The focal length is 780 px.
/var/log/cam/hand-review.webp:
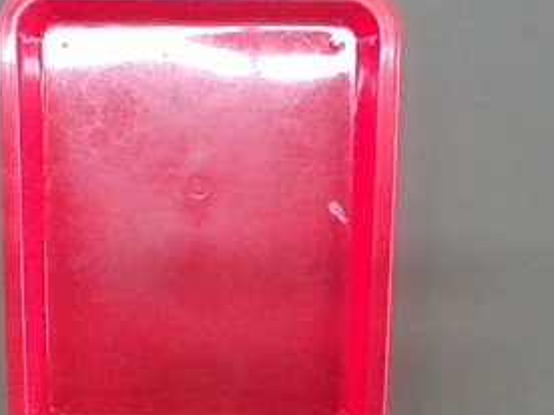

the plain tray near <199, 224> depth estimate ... 549 millimetres
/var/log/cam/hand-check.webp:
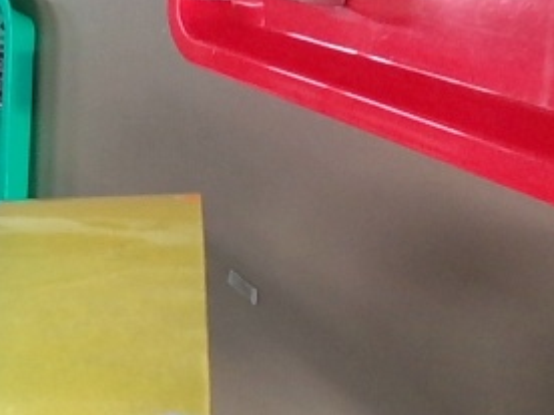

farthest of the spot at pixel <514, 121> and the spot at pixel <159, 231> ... the spot at pixel <514, 121>
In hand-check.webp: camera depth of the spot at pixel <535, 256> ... 299 millimetres
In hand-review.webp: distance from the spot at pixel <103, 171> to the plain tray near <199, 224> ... 77 millimetres
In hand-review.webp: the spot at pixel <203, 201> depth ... 548 millimetres
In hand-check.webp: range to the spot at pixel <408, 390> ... 351 millimetres
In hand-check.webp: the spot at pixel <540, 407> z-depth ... 299 millimetres
